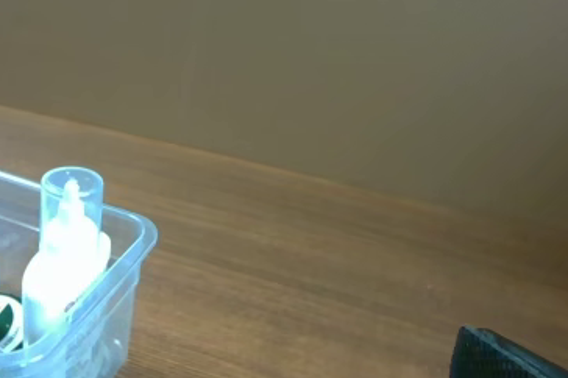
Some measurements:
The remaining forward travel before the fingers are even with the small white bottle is 5.1 inches.
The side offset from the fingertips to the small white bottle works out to 3.0 inches left.
